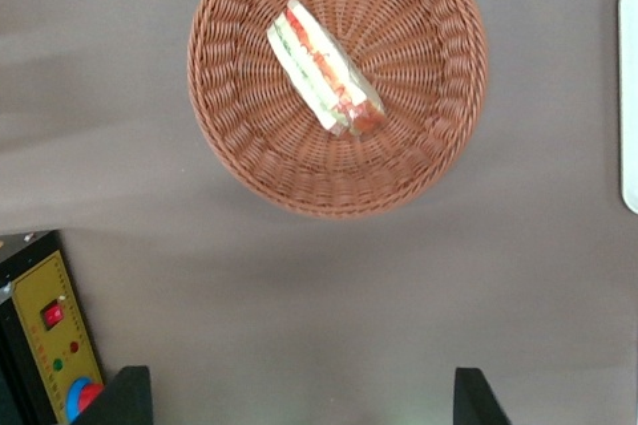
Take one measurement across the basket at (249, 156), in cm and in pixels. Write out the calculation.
True size ≈ 29.2 cm
Opposite edges: (188, 63), (487, 63)
Size in pixels = 487 - 188 = 299 px
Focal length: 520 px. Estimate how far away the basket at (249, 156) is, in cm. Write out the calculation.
Depth = focal length × true size / size in pixels = 520 × 29.2 / 299 = 50.8 cm
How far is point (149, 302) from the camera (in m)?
0.654
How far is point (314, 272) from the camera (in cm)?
63.3
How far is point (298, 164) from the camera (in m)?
0.578
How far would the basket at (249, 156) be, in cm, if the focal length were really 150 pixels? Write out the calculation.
Depth = focal length × true size / size in pixels = 150 × 29.2 / 299 = 14.6 cm
